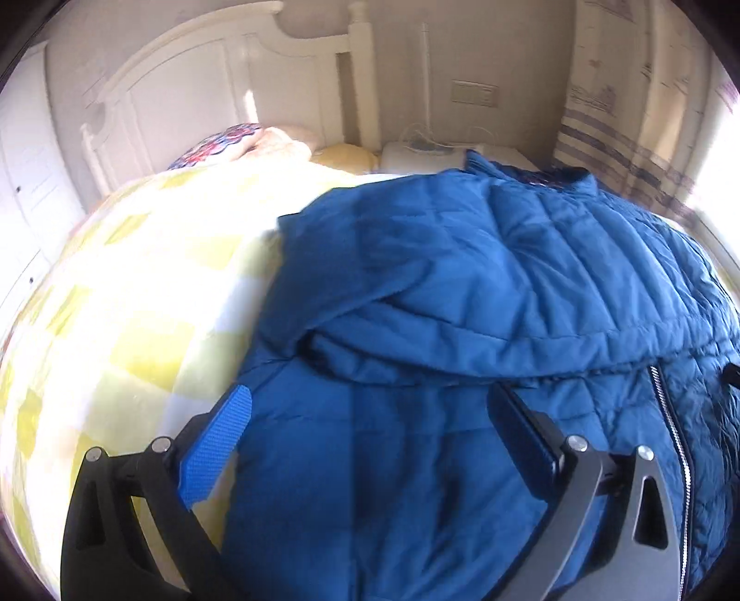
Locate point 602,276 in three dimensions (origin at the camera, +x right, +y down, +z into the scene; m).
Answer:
(0.143, -0.017, 0.131)

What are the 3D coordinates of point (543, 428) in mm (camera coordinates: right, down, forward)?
(53, 38, 69)

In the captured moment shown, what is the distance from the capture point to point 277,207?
0.282m

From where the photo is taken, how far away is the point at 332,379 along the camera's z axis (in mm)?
133

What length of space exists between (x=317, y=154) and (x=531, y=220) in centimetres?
84.8

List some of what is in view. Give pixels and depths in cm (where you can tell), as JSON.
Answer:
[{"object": "large blue quilted jacket", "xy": [486, 287]}, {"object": "yellow-and-white checked cover", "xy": [130, 301], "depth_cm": 15.7}, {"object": "white headboard", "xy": [222, 83], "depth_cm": 70.7}, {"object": "zipper", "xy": [671, 416]}]

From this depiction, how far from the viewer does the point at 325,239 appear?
16.7 centimetres

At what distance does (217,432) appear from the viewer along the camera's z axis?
3.04 inches

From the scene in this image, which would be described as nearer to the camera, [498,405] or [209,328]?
[498,405]

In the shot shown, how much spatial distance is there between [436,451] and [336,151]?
93.4 cm

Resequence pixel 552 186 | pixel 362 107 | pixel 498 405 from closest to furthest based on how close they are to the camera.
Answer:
pixel 498 405 → pixel 552 186 → pixel 362 107

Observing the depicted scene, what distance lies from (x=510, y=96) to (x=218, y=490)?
3.935 ft

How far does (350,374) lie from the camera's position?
130 mm

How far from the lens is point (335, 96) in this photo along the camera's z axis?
776 mm

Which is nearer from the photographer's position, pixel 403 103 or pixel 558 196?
pixel 558 196

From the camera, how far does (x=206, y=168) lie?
11.60 inches

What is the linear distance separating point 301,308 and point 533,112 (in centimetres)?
114.2

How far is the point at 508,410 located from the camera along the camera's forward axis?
0.282 feet
